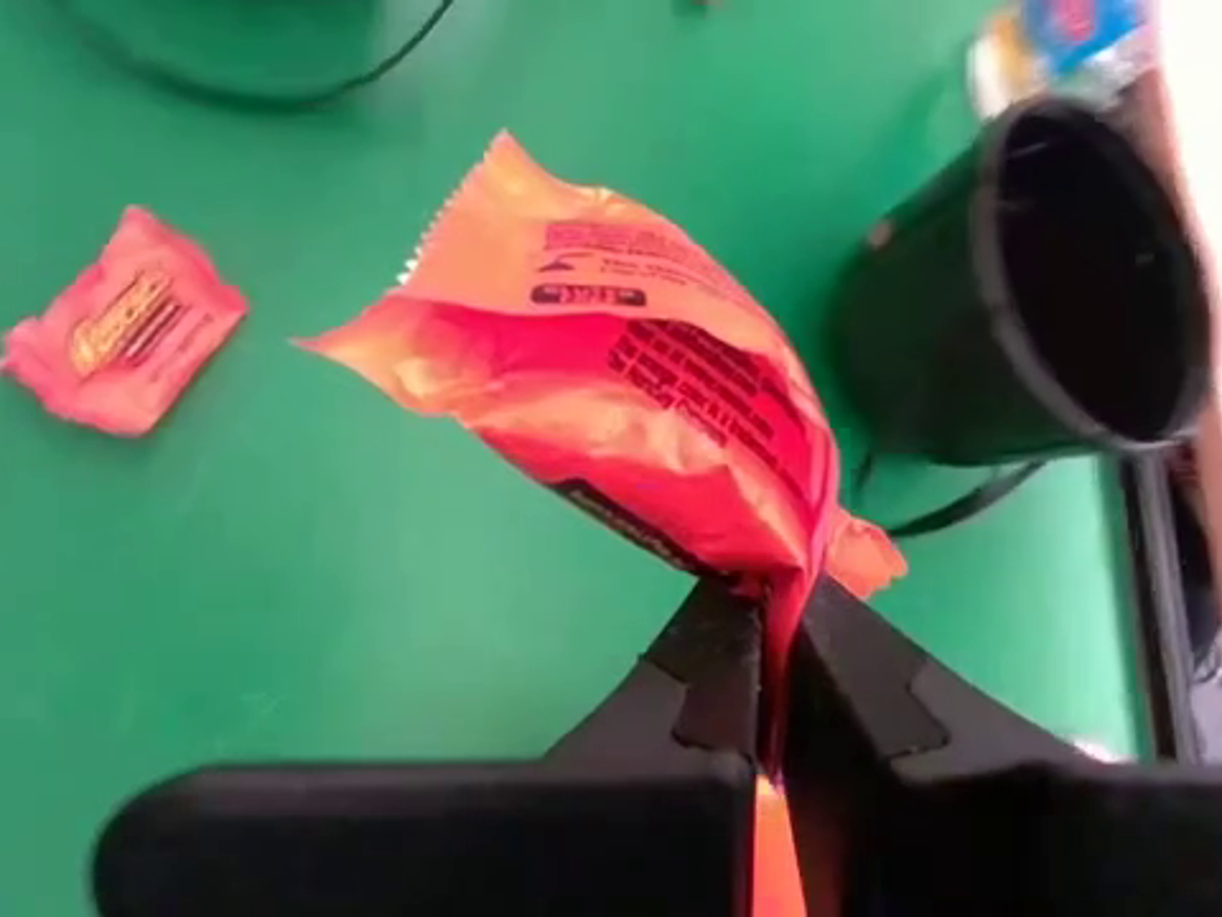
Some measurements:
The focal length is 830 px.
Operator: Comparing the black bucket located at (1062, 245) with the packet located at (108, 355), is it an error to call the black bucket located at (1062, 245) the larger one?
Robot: No.
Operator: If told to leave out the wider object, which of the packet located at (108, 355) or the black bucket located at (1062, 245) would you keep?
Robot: The packet.
